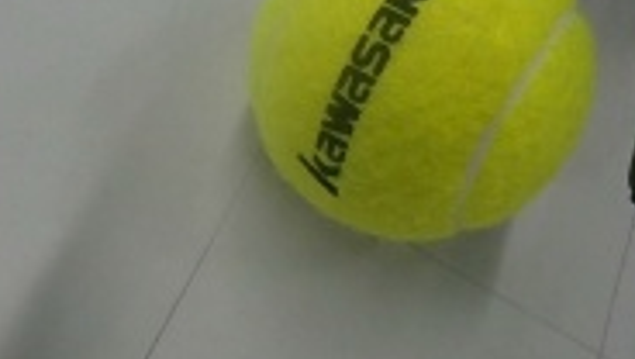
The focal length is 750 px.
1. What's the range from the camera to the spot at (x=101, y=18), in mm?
172
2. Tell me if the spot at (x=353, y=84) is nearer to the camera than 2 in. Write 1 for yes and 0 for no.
0
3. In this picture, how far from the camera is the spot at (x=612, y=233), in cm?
19.9
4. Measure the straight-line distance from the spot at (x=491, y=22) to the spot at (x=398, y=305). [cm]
7.4
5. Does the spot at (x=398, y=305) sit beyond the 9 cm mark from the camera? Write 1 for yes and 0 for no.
1
